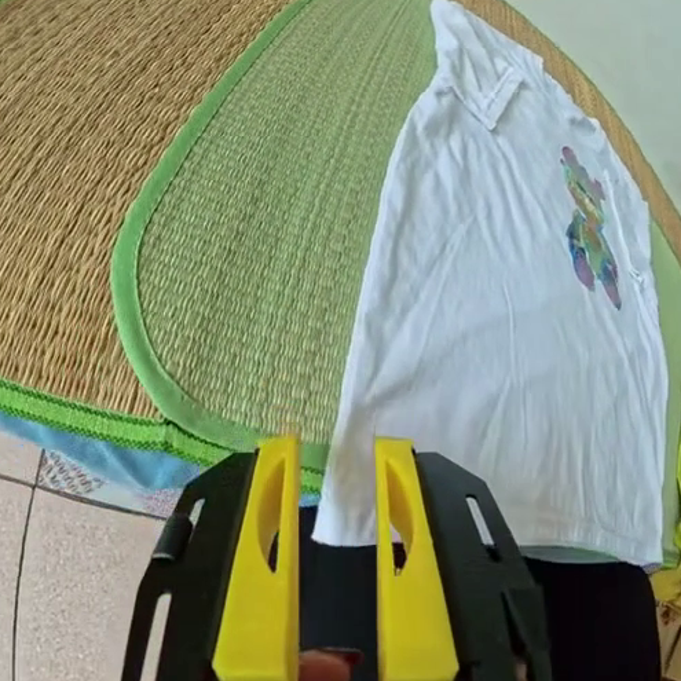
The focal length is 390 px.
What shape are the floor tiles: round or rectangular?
Rectangular
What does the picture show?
A yellow and black gripper is held in front of a white t-shirt with a colorful print, spread out on a woven mat.
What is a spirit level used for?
It is used to check whether a surface is perfectly horizontal or vertical.
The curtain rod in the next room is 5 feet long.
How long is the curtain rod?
5 feet
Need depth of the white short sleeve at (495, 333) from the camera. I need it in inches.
13.0 inches
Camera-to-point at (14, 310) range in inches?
6.8 inches
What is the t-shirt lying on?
A woven mat
